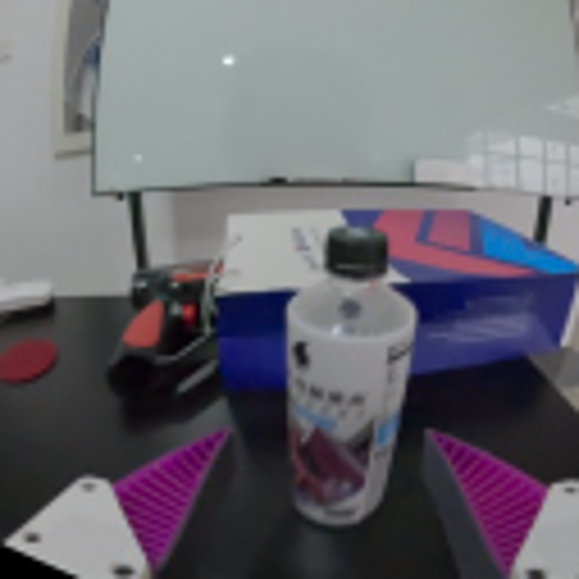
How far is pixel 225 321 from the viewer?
34.7 cm

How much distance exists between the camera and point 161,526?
0.091m

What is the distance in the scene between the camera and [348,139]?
0.775 metres

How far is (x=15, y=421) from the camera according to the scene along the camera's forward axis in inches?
12.10

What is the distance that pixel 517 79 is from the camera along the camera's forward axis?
744 millimetres

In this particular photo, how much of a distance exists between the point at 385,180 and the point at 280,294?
55.6cm

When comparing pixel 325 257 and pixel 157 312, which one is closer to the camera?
pixel 325 257

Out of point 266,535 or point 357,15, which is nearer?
point 266,535

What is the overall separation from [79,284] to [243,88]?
3.221 feet

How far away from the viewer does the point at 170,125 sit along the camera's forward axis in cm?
75.2

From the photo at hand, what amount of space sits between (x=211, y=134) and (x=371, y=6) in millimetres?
447

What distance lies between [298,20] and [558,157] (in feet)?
2.354

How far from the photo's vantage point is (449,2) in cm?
68.4

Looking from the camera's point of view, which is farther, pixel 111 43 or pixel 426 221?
pixel 111 43

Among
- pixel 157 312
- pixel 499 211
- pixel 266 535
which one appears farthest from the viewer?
pixel 499 211

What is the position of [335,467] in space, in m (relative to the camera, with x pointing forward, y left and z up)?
(0.209, -0.024, -0.101)

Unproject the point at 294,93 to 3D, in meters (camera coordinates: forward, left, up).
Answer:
(0.745, -0.002, 0.398)

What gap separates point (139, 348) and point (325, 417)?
226 mm

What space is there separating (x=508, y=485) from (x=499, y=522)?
0.021 m

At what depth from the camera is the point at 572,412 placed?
0.314m

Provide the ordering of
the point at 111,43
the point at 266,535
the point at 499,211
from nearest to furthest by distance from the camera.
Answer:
the point at 266,535 → the point at 111,43 → the point at 499,211

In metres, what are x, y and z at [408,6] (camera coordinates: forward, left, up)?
(0.689, -0.245, 0.628)

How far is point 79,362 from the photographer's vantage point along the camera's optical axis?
1.347 ft
